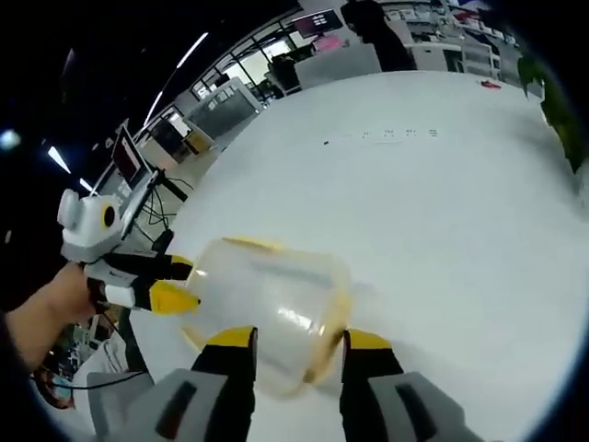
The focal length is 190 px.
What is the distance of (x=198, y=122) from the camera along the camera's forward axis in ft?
3.138

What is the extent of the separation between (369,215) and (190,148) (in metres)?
5.076

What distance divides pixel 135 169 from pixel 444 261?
0.900 meters

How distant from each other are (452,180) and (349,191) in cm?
15.0

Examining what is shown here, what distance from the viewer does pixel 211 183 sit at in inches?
21.62

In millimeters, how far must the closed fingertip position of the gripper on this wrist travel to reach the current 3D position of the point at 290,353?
65

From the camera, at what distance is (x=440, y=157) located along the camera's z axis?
209mm

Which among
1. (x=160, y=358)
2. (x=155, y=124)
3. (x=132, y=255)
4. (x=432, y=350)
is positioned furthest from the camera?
(x=155, y=124)

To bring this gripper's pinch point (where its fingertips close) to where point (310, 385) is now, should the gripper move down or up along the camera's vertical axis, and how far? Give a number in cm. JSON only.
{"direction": "down", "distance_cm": 9.1}

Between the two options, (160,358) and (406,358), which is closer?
(406,358)

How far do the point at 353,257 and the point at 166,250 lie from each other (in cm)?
51.3

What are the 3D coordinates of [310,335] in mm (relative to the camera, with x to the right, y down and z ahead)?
(14, 90, 156)

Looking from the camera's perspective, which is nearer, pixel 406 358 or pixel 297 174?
pixel 406 358

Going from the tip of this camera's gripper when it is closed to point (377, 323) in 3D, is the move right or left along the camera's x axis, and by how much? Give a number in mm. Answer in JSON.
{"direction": "right", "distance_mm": 65}

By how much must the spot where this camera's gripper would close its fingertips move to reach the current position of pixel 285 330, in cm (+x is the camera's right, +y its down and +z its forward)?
(-2.1, 3.7, 4.4)

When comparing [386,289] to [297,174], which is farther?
[297,174]

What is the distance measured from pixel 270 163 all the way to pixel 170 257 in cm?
30.1

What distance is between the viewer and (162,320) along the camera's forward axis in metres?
0.311

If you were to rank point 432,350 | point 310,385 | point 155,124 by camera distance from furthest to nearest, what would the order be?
1. point 155,124
2. point 310,385
3. point 432,350

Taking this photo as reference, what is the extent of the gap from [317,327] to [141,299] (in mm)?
168

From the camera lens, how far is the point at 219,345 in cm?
7.9

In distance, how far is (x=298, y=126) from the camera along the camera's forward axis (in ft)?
1.561

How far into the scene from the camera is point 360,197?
244 millimetres

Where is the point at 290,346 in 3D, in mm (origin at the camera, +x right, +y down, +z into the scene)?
(-5, 104, 160)

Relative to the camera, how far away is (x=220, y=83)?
3.055 m

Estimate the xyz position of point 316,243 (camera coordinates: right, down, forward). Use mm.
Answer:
(26, 11, 238)

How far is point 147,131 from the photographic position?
328.4cm
